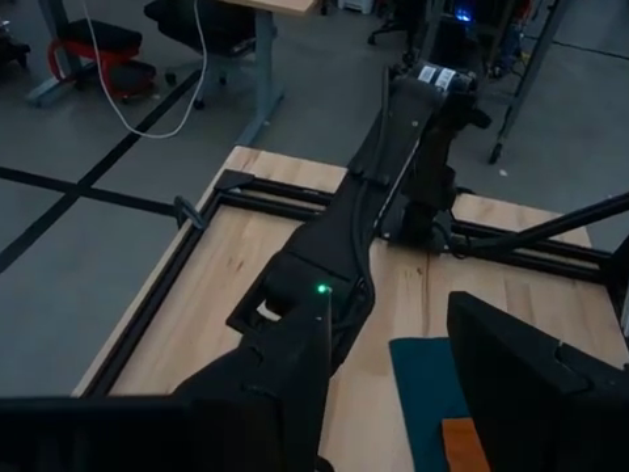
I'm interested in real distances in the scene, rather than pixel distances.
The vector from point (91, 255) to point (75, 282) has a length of 0.15 meters.
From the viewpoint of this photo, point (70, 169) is 2.19 meters away.
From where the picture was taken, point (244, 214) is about 0.79 meters away.
